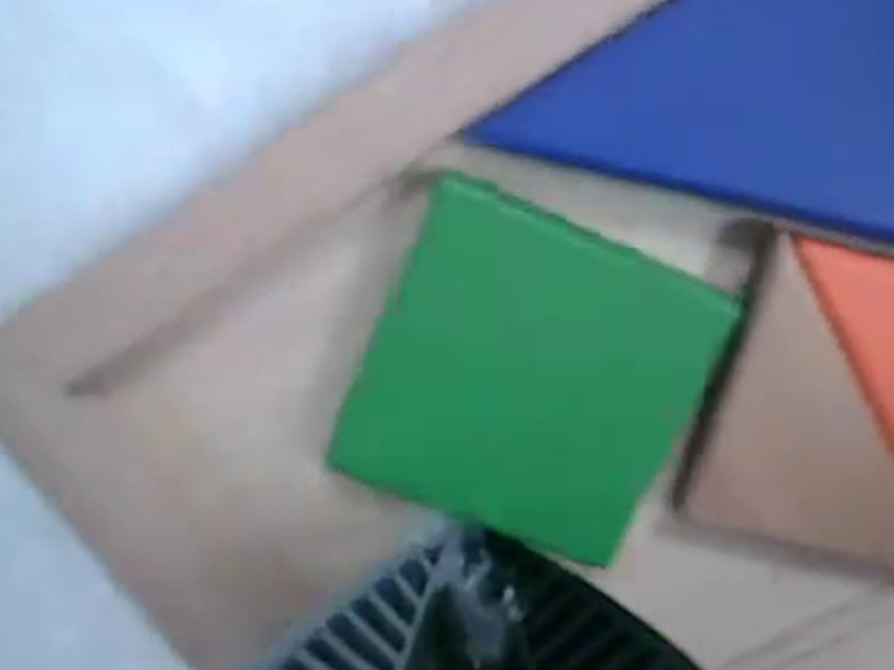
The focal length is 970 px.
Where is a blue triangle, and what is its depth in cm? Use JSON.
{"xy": [813, 82], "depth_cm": 9.9}
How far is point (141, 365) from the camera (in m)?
0.116
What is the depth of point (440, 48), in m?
0.100
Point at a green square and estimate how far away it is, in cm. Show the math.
Pixel: (533, 367)
Opposite edges: (382, 312), (675, 443)
Size in the image = sqrt((675 - 382)^2 + (443 - 312)^2) = 321 px
True size: about 3.6 cm
Depth = focal length * true size / size in the image = 970 * 3.6 / 321 = 10.9 cm
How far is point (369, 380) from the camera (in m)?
0.109
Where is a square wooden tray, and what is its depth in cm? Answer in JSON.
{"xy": [169, 281], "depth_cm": 10.9}
